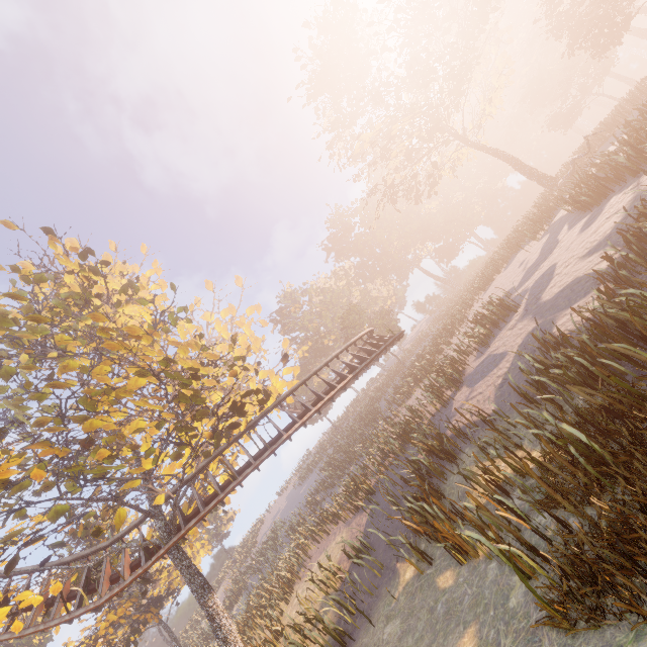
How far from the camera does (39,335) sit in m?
13.5

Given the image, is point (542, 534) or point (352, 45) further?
point (352, 45)

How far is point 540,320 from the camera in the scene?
12602 millimetres

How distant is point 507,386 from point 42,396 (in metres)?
14.8

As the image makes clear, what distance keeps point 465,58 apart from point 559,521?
111 feet

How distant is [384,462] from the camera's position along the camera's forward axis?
59.4ft

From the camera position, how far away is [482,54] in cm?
2788

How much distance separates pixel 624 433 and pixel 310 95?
3563 centimetres

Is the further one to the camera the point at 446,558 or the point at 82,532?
the point at 82,532

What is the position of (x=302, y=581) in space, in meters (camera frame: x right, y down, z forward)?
(-1.19, 14.78, 18.52)

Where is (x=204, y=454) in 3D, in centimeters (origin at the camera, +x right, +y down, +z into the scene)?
(-510, 562, 1389)

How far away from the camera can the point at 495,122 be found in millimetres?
55281

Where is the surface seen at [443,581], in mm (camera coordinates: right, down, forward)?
(2780, 5995, 7508)

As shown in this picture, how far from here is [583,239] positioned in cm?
1416

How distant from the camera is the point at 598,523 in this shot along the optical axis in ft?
14.0

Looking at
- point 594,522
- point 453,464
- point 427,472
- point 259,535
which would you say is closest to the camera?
point 594,522

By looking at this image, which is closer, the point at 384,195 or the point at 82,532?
the point at 82,532

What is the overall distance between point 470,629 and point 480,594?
637mm

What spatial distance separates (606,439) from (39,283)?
2088cm

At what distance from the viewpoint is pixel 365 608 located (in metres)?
9.88

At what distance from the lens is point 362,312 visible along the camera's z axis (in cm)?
4528

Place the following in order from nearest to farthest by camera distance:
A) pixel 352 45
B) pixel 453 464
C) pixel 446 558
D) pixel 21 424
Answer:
pixel 446 558 < pixel 453 464 < pixel 21 424 < pixel 352 45

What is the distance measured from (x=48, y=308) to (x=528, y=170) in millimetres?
34503
